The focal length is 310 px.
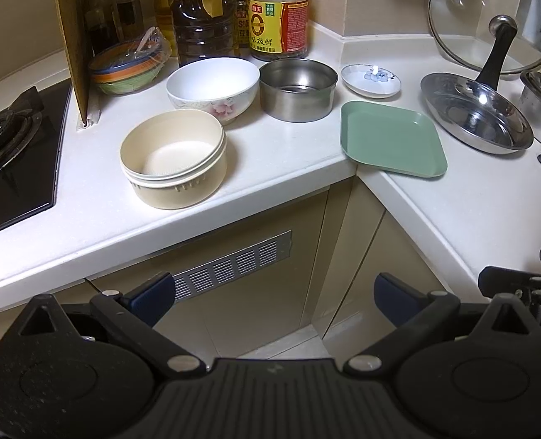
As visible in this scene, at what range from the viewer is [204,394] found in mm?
52

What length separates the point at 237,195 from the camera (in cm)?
32.5

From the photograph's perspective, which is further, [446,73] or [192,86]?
[446,73]

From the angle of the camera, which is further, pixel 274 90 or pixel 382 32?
pixel 382 32

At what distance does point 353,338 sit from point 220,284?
0.394 m

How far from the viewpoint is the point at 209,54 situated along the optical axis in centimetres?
44.6

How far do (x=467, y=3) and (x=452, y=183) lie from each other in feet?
1.841

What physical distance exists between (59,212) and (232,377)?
1.174ft

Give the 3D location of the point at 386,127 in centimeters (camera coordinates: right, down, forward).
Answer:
(15.8, -12.4, 38.7)

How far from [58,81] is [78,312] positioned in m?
0.707

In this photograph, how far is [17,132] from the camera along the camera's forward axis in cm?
39.8

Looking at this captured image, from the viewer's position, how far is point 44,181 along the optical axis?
0.338m

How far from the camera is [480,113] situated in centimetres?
40.8

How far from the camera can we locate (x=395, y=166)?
1.101 ft

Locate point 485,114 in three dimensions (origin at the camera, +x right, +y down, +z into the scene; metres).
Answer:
(0.362, -0.171, 0.406)

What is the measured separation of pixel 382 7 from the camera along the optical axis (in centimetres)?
44.3

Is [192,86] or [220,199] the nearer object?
[220,199]

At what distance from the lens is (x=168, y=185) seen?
0.910 feet

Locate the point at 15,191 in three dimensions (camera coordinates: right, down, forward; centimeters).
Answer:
(-36.2, -3.2, 32.9)

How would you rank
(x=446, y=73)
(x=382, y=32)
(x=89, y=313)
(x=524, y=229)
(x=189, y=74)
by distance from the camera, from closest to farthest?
(x=89, y=313), (x=524, y=229), (x=189, y=74), (x=446, y=73), (x=382, y=32)

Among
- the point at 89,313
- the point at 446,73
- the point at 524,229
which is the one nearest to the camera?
the point at 89,313

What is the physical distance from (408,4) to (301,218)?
471mm

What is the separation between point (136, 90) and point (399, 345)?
21.52 inches
